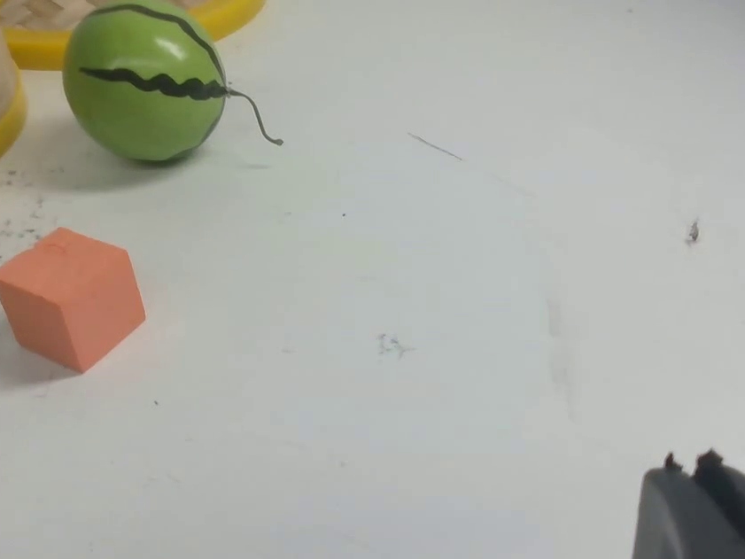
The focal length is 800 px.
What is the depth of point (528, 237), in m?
0.361
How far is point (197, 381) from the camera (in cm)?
30.0
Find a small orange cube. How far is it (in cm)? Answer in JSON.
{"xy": [70, 297], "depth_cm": 28.5}
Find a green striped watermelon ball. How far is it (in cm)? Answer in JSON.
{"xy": [143, 84], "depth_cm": 36.3}
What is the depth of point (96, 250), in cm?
30.4
